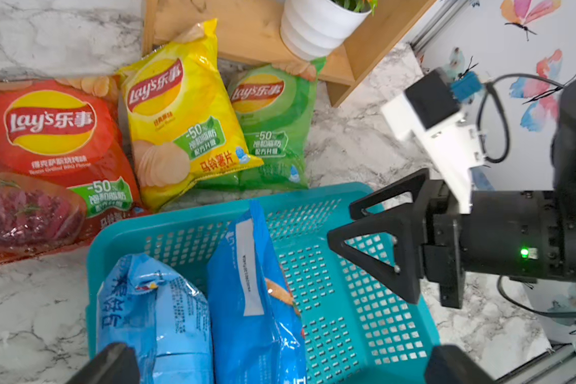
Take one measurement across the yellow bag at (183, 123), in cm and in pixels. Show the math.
Physical size ≈ 17.0 cm
Edge pixels: (159, 49), (202, 179)
Size in pixels = sqrt((202 - 159)^2 + (179 - 49)^2) = 137 px
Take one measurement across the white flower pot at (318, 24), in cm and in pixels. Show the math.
Physical size ≈ 10.4 cm
Edge pixels: (284, 4), (344, 40)
Size in pixels = sqrt((344 - 284)^2 + (40 - 4)^2) = 70 px
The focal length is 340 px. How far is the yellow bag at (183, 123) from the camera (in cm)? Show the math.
Distance from the camera = focal length * physical size / size in pixels = 340 * 17.0 / 137 = 42.2 cm
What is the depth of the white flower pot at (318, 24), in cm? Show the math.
Distance from the camera = focal length * physical size / size in pixels = 340 * 10.4 / 70 = 50.5 cm
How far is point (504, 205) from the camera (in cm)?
21.9
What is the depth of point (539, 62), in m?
0.716
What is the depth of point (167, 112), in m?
0.393
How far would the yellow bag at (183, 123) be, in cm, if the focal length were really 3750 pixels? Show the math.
Distance from the camera = focal length * physical size / size in pixels = 3750 * 17.0 / 137 = 465.3 cm
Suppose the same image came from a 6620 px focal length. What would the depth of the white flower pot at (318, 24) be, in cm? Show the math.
Distance from the camera = focal length * physical size / size in pixels = 6620 * 10.4 / 70 = 983.5 cm
